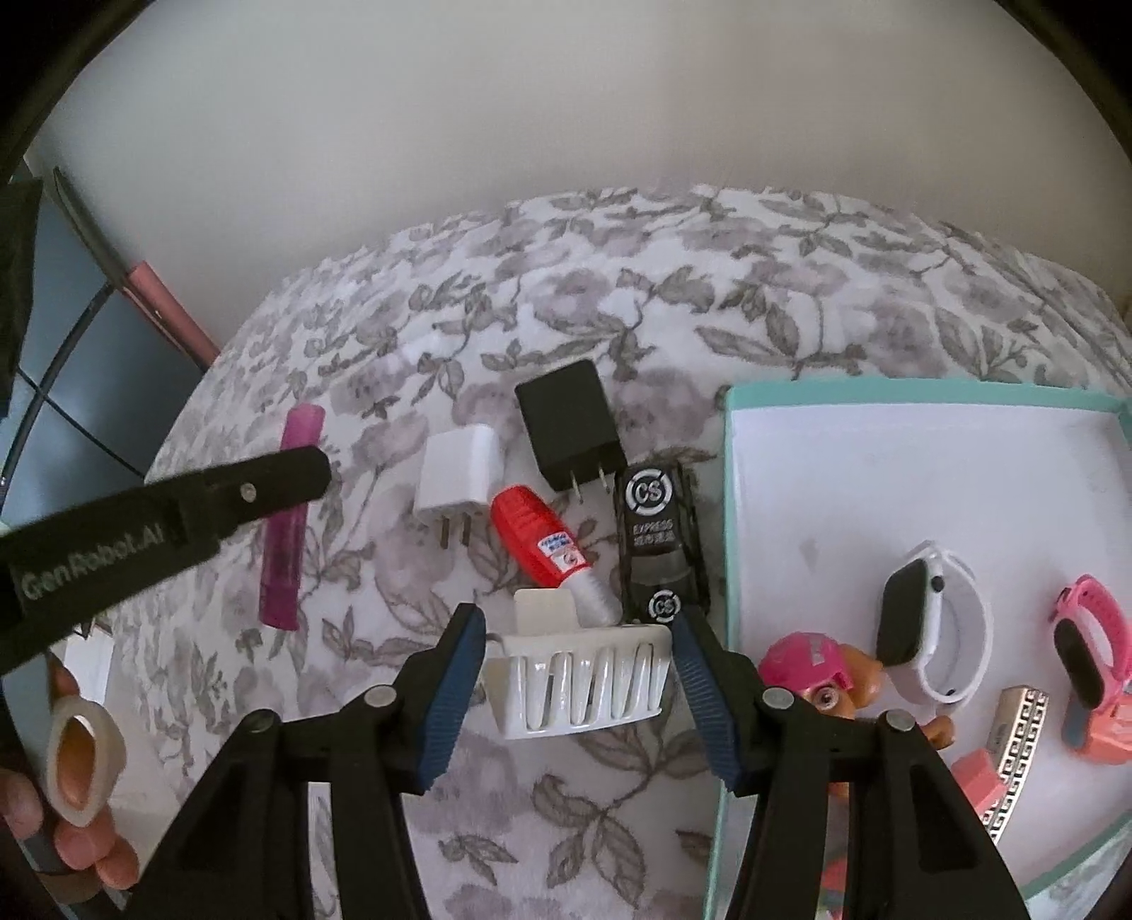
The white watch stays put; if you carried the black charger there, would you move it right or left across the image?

Right.

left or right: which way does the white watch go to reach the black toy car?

Left.

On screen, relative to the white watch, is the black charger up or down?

Up.

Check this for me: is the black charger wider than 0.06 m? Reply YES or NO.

NO.

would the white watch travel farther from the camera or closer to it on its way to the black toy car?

Farther.

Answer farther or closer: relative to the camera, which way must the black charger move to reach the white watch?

Closer.

